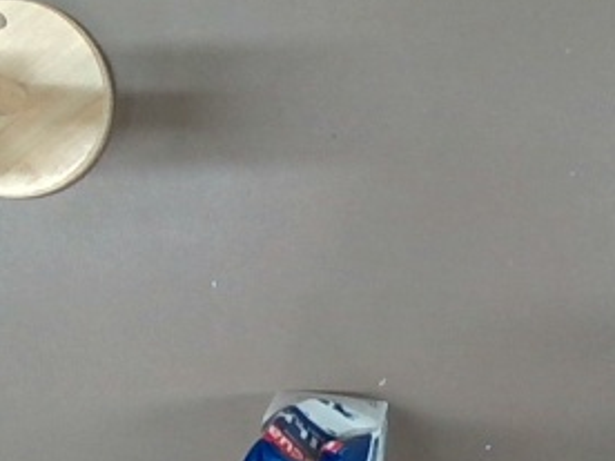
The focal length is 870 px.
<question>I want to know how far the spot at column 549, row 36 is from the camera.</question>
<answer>56.8cm</answer>
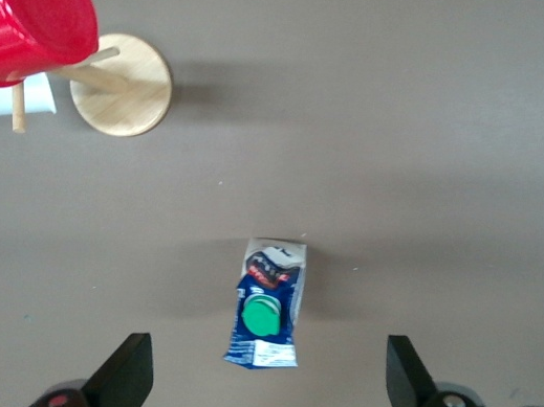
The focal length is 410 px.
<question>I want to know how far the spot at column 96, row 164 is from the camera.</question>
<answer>54.7cm</answer>
